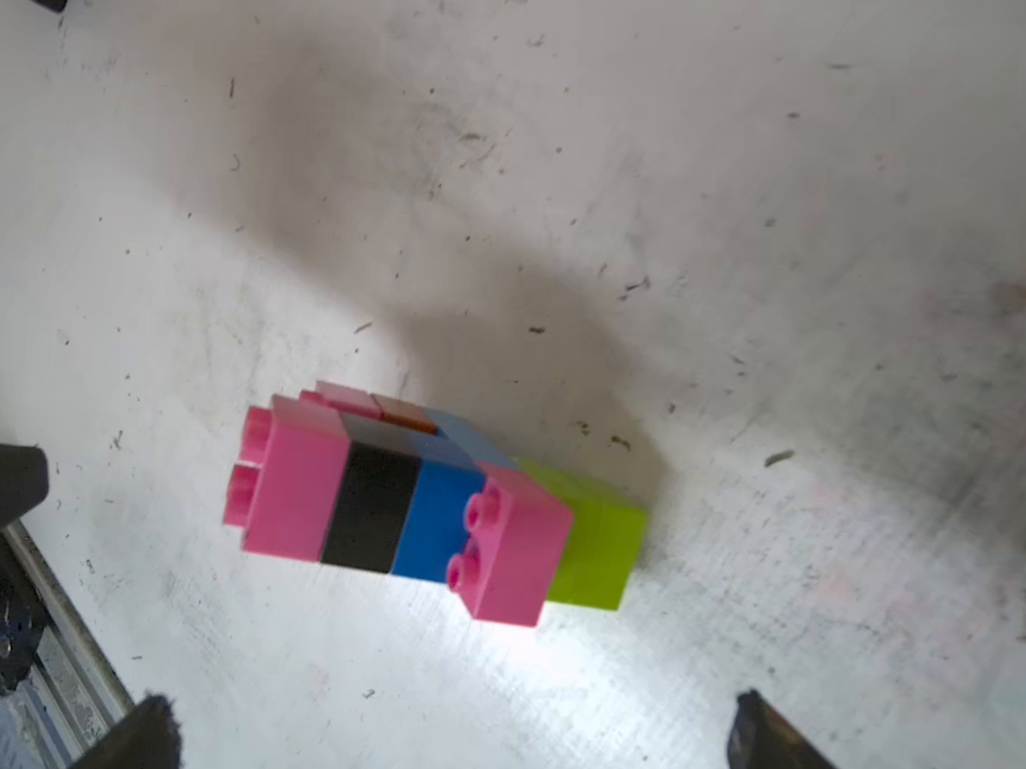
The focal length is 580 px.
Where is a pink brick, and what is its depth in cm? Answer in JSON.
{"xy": [519, 520], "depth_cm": 14.6}
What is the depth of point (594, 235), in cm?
20.8
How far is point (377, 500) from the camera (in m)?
0.150
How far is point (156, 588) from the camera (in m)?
0.320
